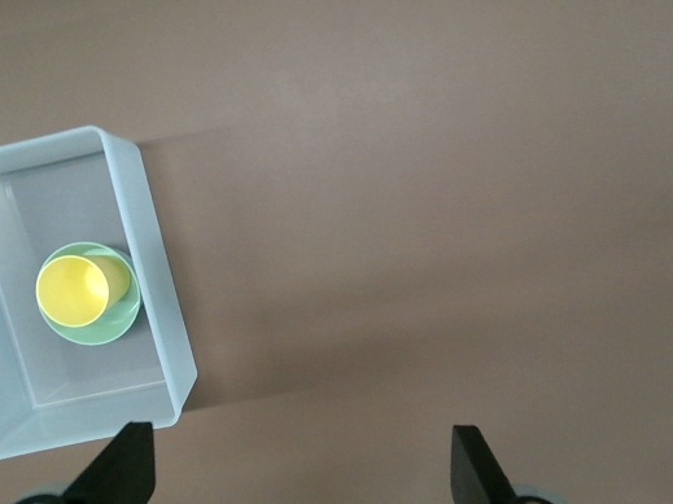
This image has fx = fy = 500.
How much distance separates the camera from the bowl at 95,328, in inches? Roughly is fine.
23 inches
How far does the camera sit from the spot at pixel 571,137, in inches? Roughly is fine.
23 inches
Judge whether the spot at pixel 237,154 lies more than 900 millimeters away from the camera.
no
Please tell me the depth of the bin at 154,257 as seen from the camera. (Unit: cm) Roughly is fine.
57 centimeters
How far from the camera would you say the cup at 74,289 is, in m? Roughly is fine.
0.55 meters
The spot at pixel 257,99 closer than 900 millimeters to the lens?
yes
